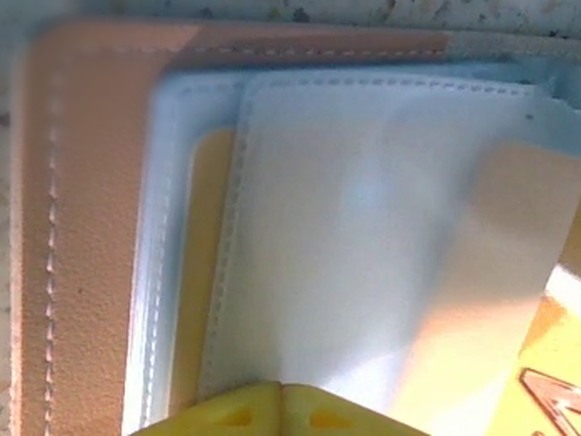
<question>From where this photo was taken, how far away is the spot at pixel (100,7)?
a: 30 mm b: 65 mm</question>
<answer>b</answer>
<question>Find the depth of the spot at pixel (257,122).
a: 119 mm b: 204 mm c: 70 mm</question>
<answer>c</answer>
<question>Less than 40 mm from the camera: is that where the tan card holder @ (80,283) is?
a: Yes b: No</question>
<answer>b</answer>
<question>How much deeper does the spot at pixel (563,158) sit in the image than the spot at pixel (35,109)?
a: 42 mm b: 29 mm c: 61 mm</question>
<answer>a</answer>
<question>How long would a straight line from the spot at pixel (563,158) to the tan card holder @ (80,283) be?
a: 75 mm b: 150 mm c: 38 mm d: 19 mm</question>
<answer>a</answer>
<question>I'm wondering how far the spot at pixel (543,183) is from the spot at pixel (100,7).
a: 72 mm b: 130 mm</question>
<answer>a</answer>
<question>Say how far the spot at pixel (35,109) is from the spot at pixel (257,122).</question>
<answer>23 mm.</answer>
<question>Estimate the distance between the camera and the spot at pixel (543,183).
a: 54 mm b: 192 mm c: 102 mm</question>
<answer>c</answer>
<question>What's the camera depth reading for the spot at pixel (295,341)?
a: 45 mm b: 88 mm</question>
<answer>b</answer>
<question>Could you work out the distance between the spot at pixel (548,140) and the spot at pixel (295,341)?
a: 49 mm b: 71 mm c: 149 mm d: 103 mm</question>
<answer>a</answer>
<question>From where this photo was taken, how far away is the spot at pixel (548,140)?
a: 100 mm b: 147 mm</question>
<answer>a</answer>
